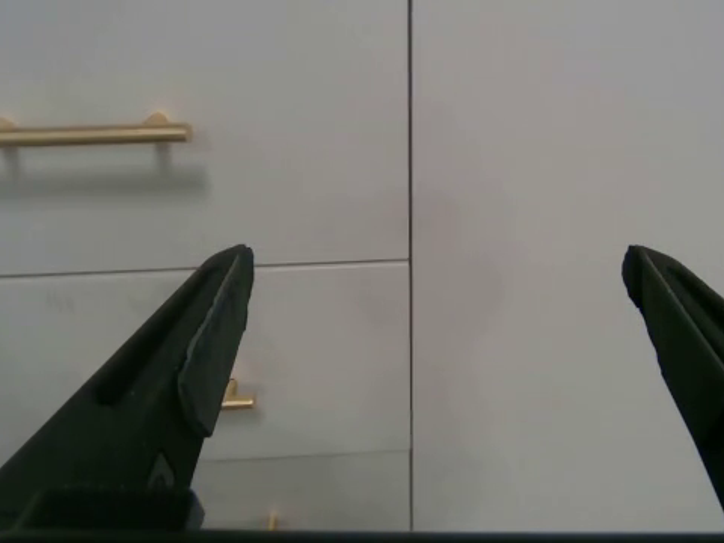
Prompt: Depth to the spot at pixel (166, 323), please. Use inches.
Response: Maybe 3.9 in.

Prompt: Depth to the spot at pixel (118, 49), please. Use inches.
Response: Maybe 11.0 in.

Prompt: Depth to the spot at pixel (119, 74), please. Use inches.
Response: Maybe 11.3 in.

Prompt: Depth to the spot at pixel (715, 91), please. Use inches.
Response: Maybe 11.8 in.

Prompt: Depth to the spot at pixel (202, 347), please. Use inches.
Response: Maybe 3.9 in.

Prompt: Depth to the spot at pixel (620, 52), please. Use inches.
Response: Maybe 11.2 in.

